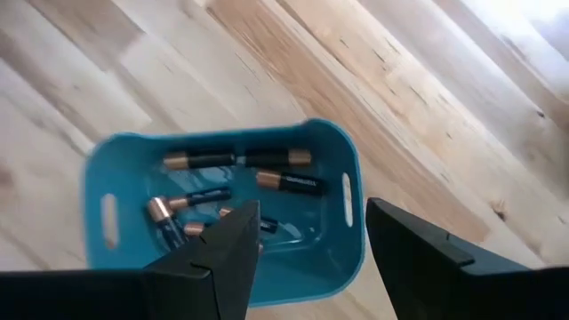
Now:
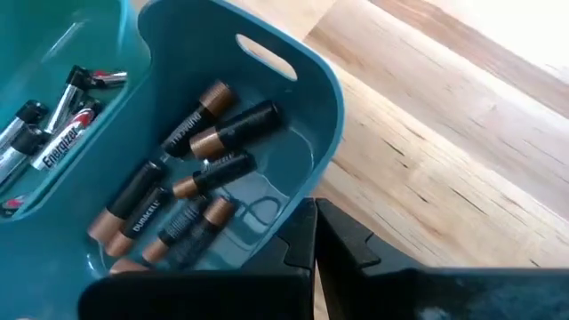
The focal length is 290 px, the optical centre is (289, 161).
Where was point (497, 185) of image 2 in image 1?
[437, 87]
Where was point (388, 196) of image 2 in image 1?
[371, 87]
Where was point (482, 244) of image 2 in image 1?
[422, 122]
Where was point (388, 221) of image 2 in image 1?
[369, 103]
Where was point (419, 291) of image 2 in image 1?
on the gripper
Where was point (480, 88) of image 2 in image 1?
[438, 22]
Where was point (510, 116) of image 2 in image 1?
[453, 43]
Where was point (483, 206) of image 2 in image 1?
[426, 99]
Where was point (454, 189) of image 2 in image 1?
[412, 87]
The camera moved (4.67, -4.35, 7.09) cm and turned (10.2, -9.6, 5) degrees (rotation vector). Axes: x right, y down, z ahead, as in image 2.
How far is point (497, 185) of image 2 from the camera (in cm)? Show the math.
In image 1: (437, 87)
Lens distortion: small
Without the rotation = (437, 87) rotated by (-10.2, 9.6, -5) degrees = (492, 120)
Disparity in y = 120 - 185 = -65 px
Pixels from centre = 120 - 161 = -41 px
Depth = (focal length * move down - pixels from centre * move ahead) / disparity = (290 * (-4.35) - (-41) * 7.09) / (-65) = (-1261.5 - (-290.69)) / (-65) = -970.81 / (-65) = 14.9 cm
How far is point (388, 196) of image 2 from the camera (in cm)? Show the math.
In image 1: (371, 87)
Lens distortion: small
Without the rotation = (371, 87) rotated by (-10.2, 9.6, -5) degrees = (418, 128)
Disparity in y = 128 - 196 = -68 px
Pixels from centre = 128 - 161 = -33 px
Depth = (focal length * move down - pixels from centre * move ahead) / disparity = (290 * (-4.35) - (-33) * 7.09) / (-68) = (-1261.5 - (-233.97)) / (-68) = -1027.53 / (-68) = 15.1 cm
